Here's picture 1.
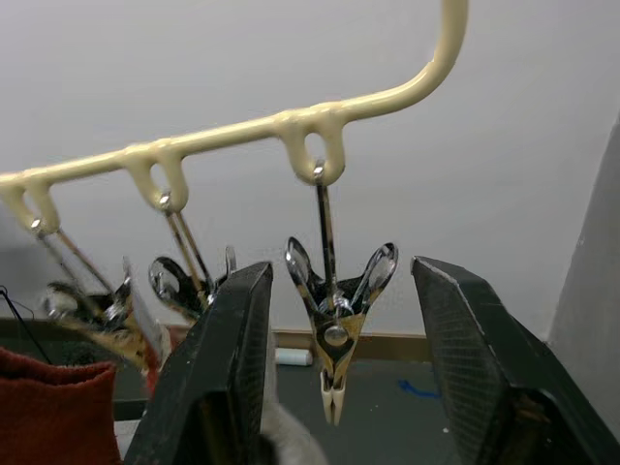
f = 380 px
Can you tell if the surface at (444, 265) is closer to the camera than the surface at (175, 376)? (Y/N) N
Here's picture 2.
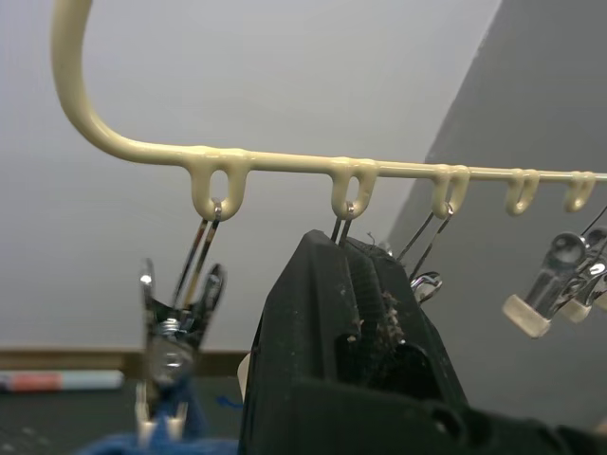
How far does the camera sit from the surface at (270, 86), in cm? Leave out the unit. 70.6
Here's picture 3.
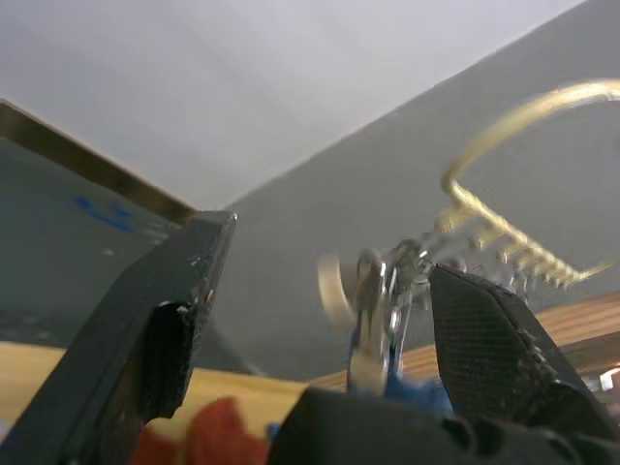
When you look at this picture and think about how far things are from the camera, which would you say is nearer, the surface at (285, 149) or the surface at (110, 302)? surface at (110, 302)
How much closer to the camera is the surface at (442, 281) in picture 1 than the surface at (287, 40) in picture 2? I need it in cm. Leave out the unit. 58.6
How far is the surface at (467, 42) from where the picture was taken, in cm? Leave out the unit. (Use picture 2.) 77.3
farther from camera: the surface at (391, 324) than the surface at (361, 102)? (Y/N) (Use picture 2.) N
